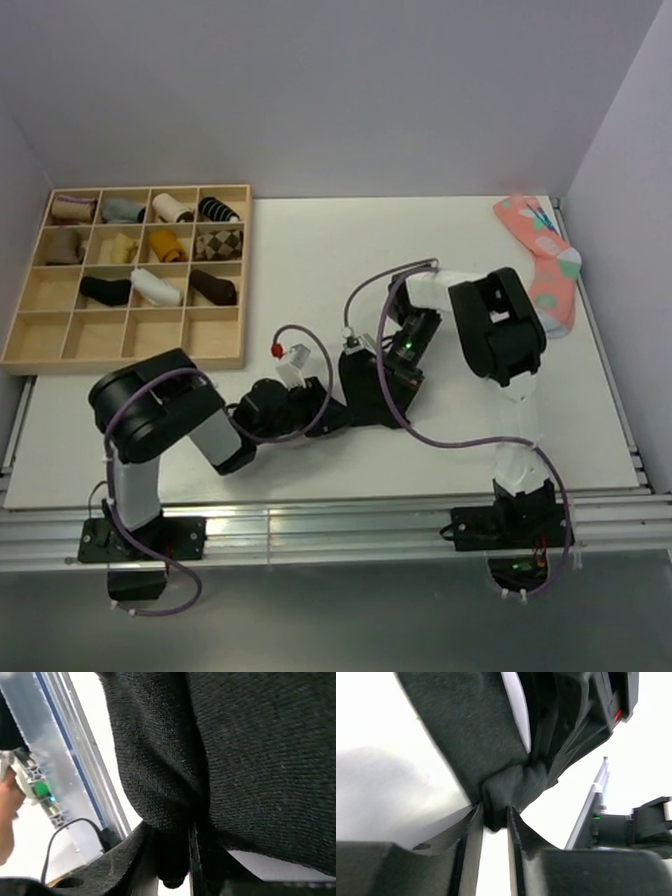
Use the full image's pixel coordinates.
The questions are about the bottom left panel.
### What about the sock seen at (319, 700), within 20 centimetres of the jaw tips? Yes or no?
yes

